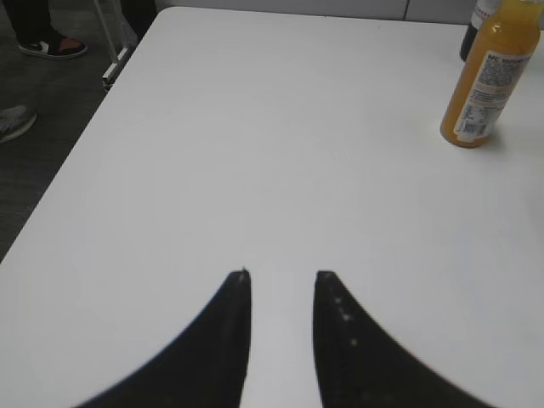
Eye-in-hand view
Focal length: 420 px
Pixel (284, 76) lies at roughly 23.1in from the camera.
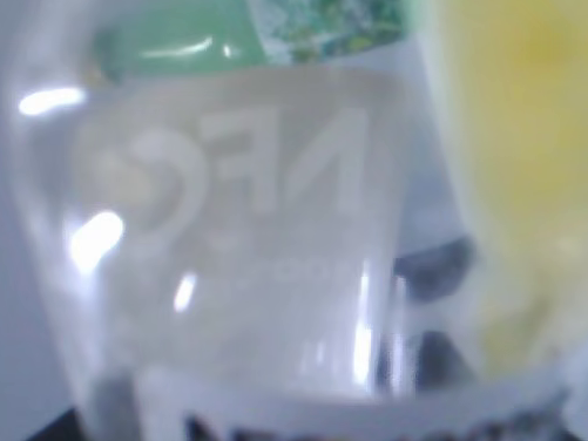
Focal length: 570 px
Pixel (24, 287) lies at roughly 10.6in from the camera.
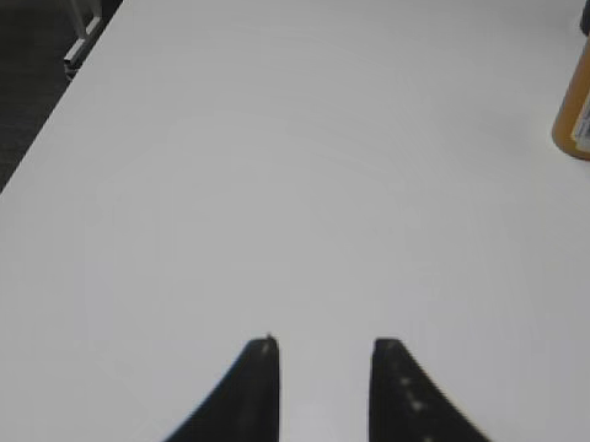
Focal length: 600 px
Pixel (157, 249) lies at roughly 17.6in from the camera.
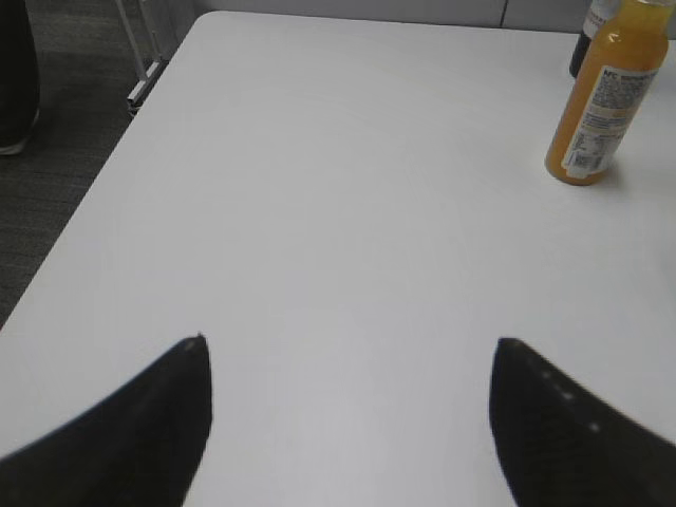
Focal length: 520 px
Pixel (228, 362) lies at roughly 15.1in from the camera.
